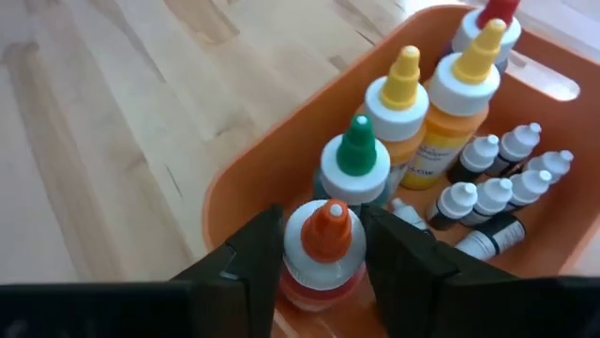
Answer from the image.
Does the camera see the point at <174, 224> at a greater distance than the point at <335, 23>? Format: JSON
Answer:
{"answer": false}
Please verify whether the lens is less than 200 mm from the point at <223, 188>. Format: JSON
Answer:
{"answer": true}
How far from the camera would you say the point at <113, 42> is (millimetres)? No need to be exact. Format: JSON
Answer:
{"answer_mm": 308}
What's the range from the camera to the point at <144, 63> (millimetres)? No need to be exact. Format: JSON
Answer:
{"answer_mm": 291}
Let me check the distance from the point at <223, 188> to the point at <113, 42>. In millimetres, please. No need to be exact. Format: JSON
Answer:
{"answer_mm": 263}
